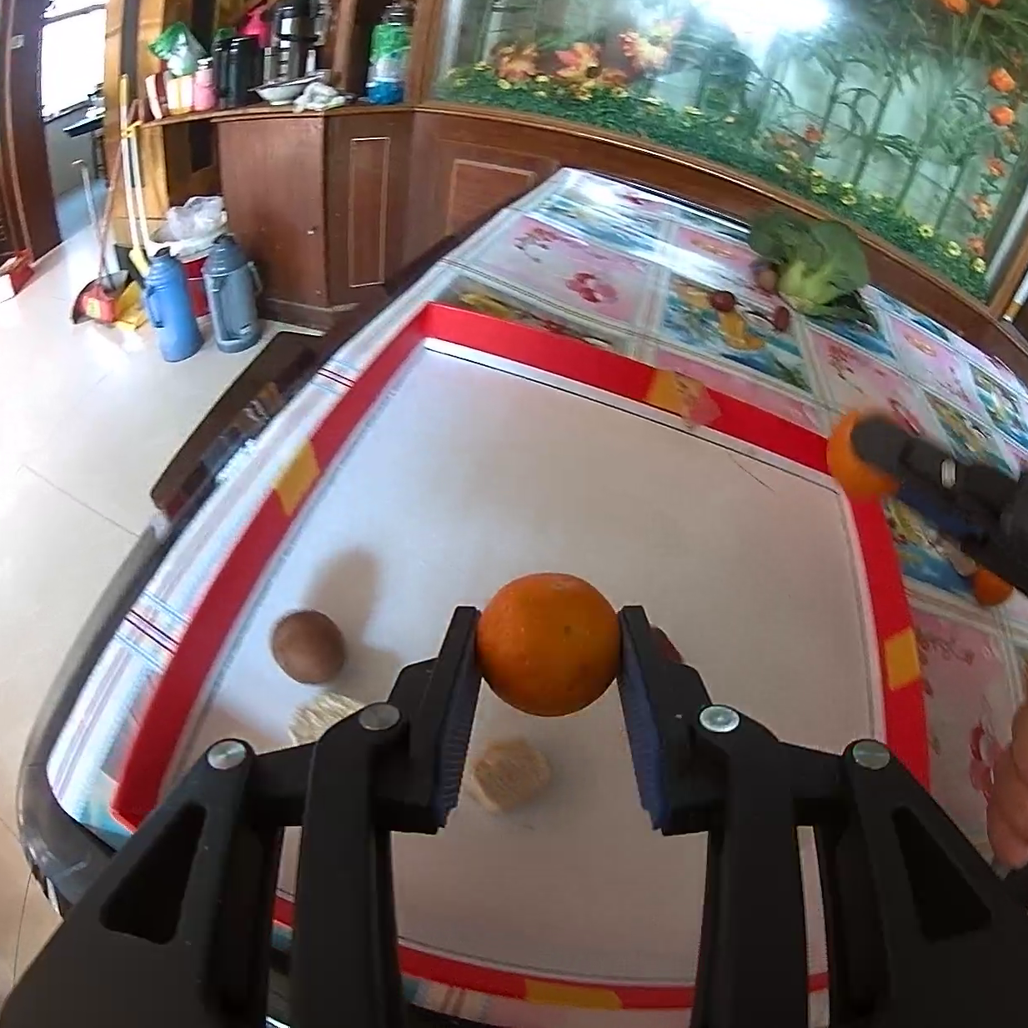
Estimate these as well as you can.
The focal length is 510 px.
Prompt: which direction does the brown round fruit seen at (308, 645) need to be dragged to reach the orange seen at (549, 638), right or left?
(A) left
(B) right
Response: B

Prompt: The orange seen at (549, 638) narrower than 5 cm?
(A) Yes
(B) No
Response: A

